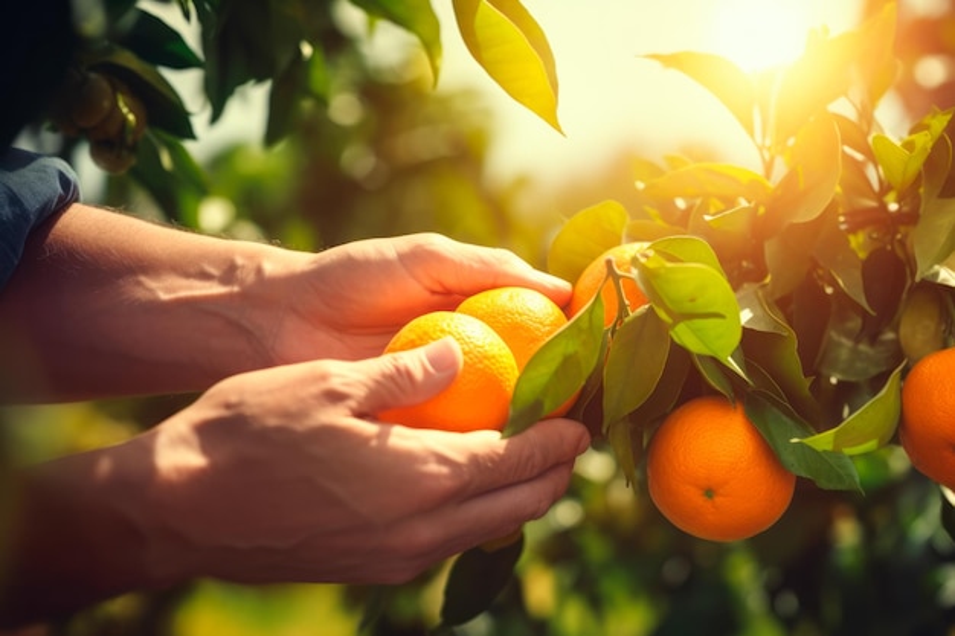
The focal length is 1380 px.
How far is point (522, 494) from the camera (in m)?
0.676
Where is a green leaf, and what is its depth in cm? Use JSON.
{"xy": [557, 368], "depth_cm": 61.8}
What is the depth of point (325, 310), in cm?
80.2
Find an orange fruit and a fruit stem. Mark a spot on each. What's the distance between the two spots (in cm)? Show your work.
Orange fruit: pixel (716, 472), depth ≈ 65.6 cm
Fruit stem: pixel (618, 292), depth ≈ 65.2 cm
Offset across the image ≈ 9.7 cm
Depth offset = 65.6 − 65.2 = 0.4 cm
Distance = √(offset across the image² + depth offset²) = √(9.7² + 0.4²) = 9.7 cm
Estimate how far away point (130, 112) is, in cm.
84.3
